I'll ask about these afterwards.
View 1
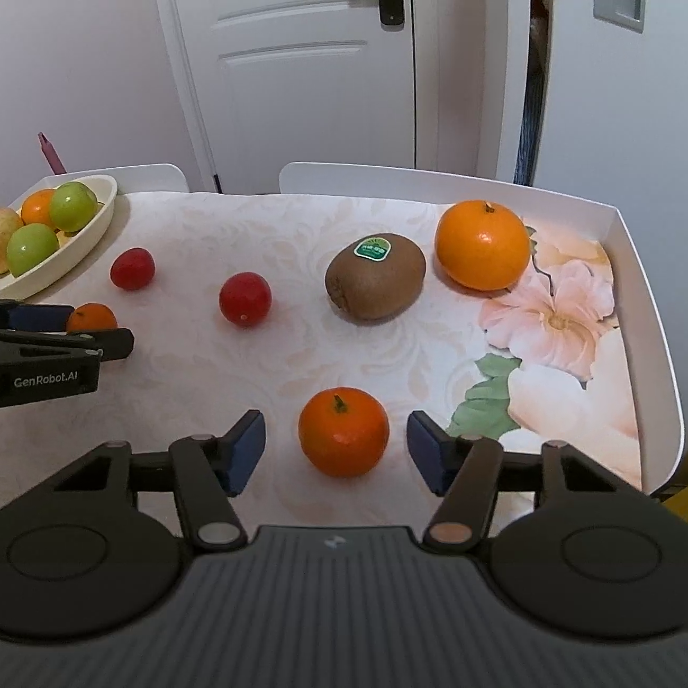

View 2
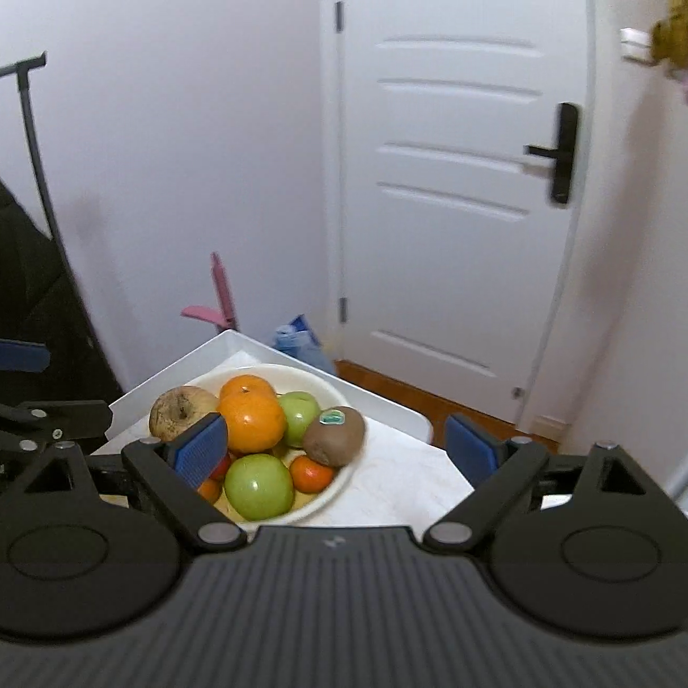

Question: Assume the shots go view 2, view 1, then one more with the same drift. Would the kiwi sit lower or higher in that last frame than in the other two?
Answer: Higher

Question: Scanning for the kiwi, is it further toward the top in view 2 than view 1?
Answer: No

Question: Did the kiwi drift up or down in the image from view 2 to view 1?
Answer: Up

